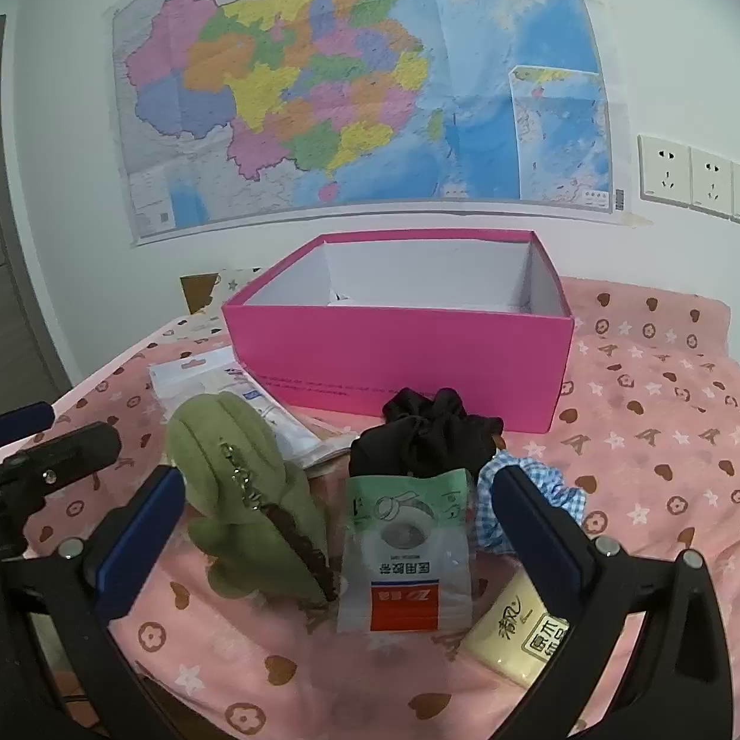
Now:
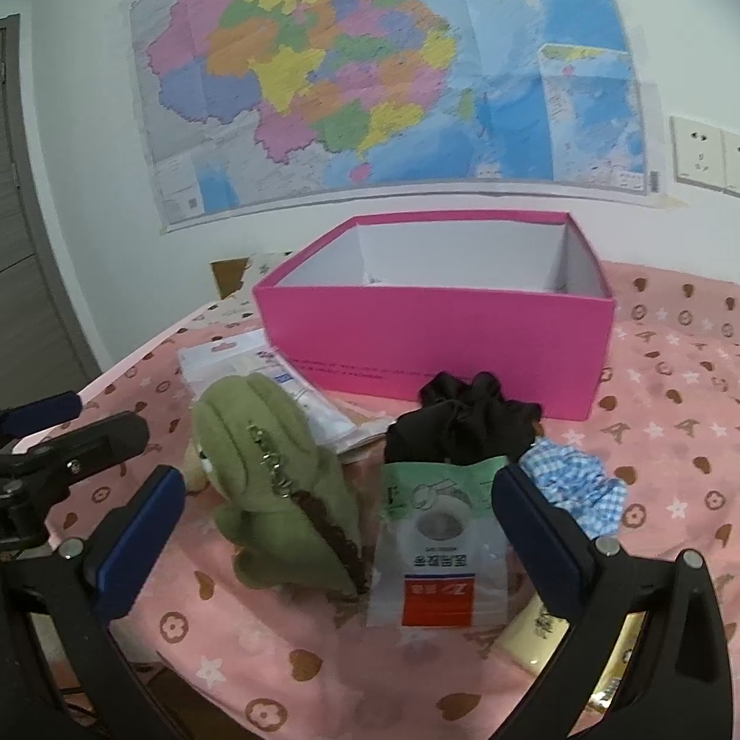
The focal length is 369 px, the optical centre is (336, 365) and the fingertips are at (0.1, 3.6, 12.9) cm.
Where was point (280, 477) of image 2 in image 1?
[249, 490]
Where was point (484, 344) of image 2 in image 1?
[447, 362]
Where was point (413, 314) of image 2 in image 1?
[376, 334]
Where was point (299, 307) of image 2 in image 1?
[268, 325]
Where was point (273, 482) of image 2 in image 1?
[244, 496]
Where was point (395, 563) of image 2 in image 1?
[361, 571]
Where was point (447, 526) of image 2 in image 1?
[410, 536]
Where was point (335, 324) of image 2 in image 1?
[301, 342]
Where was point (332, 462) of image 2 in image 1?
[299, 477]
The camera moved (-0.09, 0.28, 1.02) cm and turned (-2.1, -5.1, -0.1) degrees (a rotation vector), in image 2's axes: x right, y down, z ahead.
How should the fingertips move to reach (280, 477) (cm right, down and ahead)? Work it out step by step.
Match in image 1: (249, 490)
Lens distortion: small
Corrected for the turn = (249, 490) rotated by (2.1, 5.1, 0.1) degrees = (284, 473)
Disparity in x = 284 − 280 = 4 px, too small to triangulate
Depth ≈ 15.1 cm
Right of the camera ≈ -2.4 cm
Down from the camera ≈ 4.8 cm
Offset = (right, down, depth) − fingertips = (-2.4, 4.8, 15.1) − (0.1, 3.6, 12.9) = (-2.5, 1.2, 2.2) cm
Between the fingers? no
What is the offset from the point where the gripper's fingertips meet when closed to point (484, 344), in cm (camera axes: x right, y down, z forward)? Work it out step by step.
Match in image 1: (447, 362)
Lens distortion: small
Corrected for the turn = (447, 362) rotated by (2.1, 5.1, 0.1) degrees = (484, 348)
Disparity in y = 348 − 344 = 4 px, too small to triangulate
Depth ≈ 24.5 cm
Right of the camera ≈ 10.4 cm
Down from the camera ≈ -1.5 cm
Offset = (right, down, depth) − fingertips = (10.4, -1.5, 24.5) − (0.1, 3.6, 12.9) = (10.3, -5.1, 11.6) cm
Between the fingers? no
